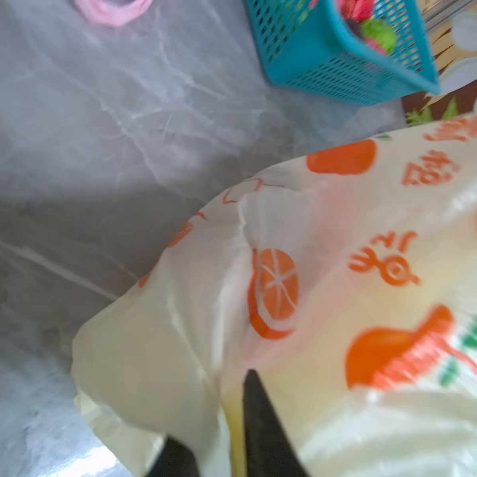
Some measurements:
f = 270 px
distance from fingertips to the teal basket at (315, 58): 29.6 cm.
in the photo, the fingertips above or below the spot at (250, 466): Above.
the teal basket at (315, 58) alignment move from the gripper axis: Right 9.3 cm and up 11.6 cm.
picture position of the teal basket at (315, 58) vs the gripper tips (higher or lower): Higher.
